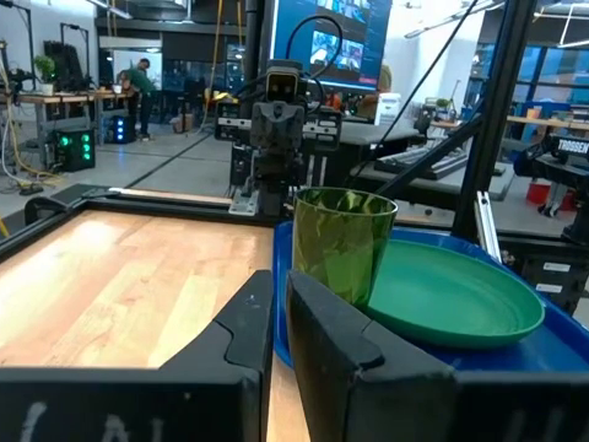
Prompt: How far is the cup at [344, 216] from the end of the gripper fingers?
Response: Roughly 21.9 centimetres

